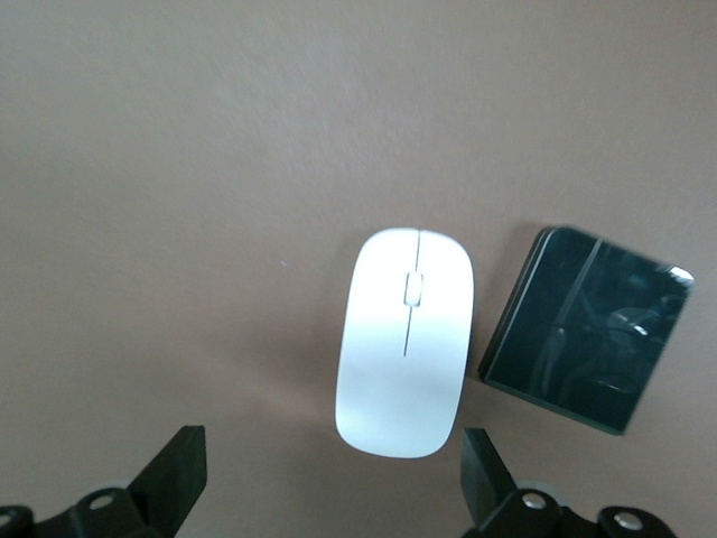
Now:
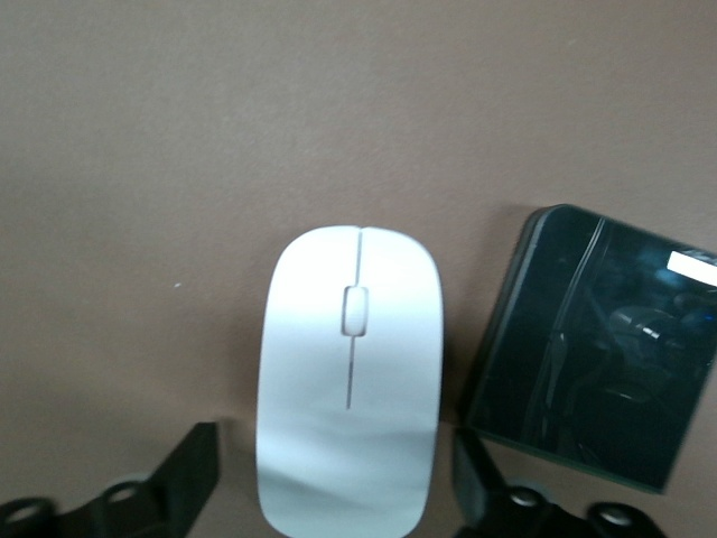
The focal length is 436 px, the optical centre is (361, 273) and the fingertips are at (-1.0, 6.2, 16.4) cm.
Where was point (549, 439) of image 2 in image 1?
[549, 398]
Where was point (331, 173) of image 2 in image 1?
[398, 189]
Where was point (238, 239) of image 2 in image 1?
[329, 233]
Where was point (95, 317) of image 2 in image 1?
[223, 283]
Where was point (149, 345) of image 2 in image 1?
[261, 306]
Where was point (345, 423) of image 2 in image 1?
[401, 366]
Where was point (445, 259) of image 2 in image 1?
[477, 258]
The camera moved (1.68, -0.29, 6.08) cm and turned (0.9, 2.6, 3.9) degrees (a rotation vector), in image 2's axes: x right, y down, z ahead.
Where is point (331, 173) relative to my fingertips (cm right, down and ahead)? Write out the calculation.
Match in image 1: (398, 189)
Lens distortion: small
Without the rotation = (398, 189) rotated by (-0.9, -2.6, -3.9) degrees = (373, 195)
Parallax in x = 373 - 331 = 42 px
Pixels from centre = 373 - 361 = 12 px
Depth = (focal length * move right - pixels from centre * move ahead) / parallax = (436 * 1.68 - 12 * 6.08) / 42 = (732.48 - 72.96) / 42 = 659.52 / 42 = 15.7 cm
Right of the camera = (x - centre x) * depth / focal length = (331 - 361) * 15.7 / 436 = -1.1 cm
Down from the camera = (y - centre y) * depth / focal length = (173 - 273) * 15.7 / 436 = -3.6 cm
Offset = (right, down, depth) - fingertips = (-1.1, -3.6, 15.7) - (-1.0, 6.2, 16.4) = (-0.1, -9.8, -0.7) cm
Between the fingers? no
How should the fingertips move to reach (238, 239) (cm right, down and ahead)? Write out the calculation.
Match in image 1: (329, 233)
Lens distortion: small
Without the rotation = (329, 233) rotated by (-0.9, -2.6, -3.9) degrees = (307, 243)
Parallax in x = 307 - 238 = 69 px
Pixels from centre = 307 - 361 = -54 px
Depth = (focal length * move right - pixels from centre * move ahead) / parallax = (436 * 1.68 - (-54) * 6.08) / 69 = (732.48 - (-328.32)) / 69 = 1060.8 / 69 = 15.4 cm
Right of the camera = (x - centre x) * depth / focal length = (238 - 361) * 15.4 / 436 = -4.3 cm
Down from the camera = (y - centre y) * depth / focal length = (239 - 273) * 15.4 / 436 = -1.2 cm
Offset = (right, down, depth) - fingertips = (-4.3, -1.2, 15.4) - (-1.0, 6.2, 16.4) = (-3.3, -7.4, -1.0) cm
Between the fingers? no
